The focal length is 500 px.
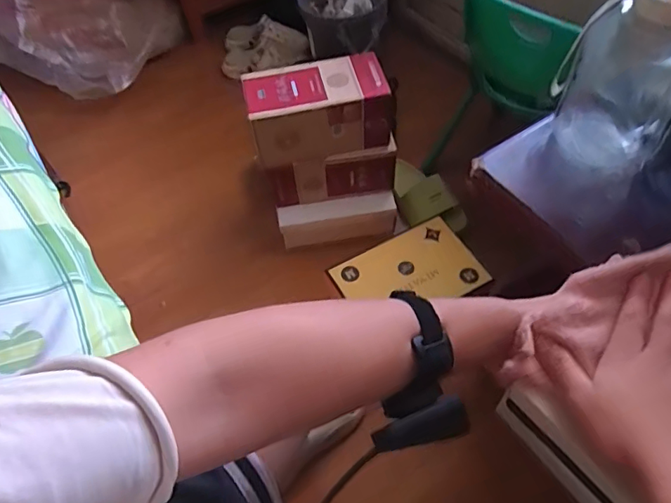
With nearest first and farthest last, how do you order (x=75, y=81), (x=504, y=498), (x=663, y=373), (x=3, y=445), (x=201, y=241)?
(x=3, y=445), (x=663, y=373), (x=504, y=498), (x=201, y=241), (x=75, y=81)

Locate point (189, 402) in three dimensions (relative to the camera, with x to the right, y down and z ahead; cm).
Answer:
(-7.7, 7.9, 26.3)

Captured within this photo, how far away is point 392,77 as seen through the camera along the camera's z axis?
54.34 inches

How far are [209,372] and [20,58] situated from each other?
4.963 feet

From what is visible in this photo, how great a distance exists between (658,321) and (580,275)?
6.7 cm

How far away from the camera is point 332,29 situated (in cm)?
129.6

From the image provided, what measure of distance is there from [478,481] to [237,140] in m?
1.011

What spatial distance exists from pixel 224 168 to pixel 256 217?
0.703 ft

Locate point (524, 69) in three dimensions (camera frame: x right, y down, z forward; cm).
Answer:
(40.2, -38.6, 106.5)

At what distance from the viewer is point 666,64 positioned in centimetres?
53.6

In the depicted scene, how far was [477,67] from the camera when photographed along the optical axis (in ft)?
3.599

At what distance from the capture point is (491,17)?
970 mm

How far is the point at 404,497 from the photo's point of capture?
87.5 centimetres

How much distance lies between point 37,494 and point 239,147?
4.029 feet

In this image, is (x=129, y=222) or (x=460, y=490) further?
(x=129, y=222)

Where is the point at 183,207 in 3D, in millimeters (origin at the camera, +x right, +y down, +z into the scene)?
(-375, -109, 1237)

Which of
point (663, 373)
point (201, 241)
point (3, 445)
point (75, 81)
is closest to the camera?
point (3, 445)

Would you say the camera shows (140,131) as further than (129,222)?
Yes

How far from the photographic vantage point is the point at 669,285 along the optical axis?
1.365 feet

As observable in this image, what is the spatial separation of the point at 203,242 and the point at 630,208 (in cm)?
89.8

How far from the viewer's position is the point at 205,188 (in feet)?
4.163

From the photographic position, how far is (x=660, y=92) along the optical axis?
56.8cm

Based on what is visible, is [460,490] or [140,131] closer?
[460,490]
